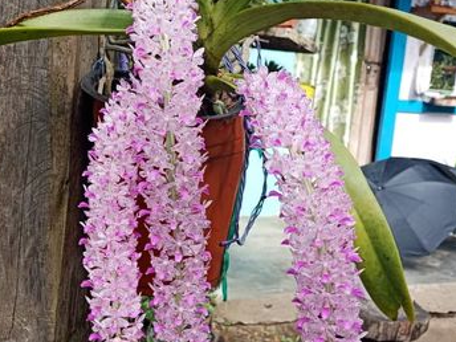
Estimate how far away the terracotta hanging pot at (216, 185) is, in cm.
89.6
